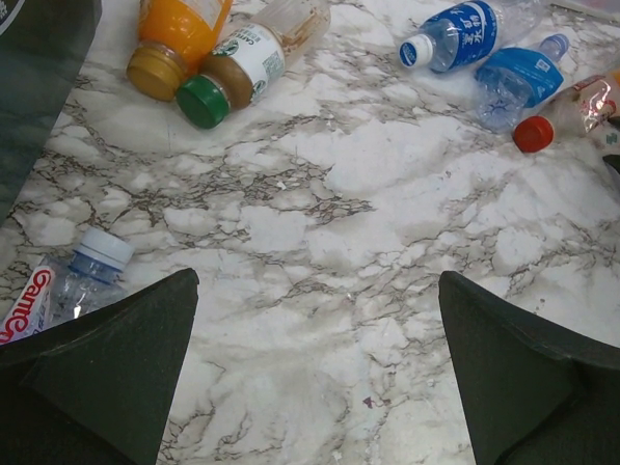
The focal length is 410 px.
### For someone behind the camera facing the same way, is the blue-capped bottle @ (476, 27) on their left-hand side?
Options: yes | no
no

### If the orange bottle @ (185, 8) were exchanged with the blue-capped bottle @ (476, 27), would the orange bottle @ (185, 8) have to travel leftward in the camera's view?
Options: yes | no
no

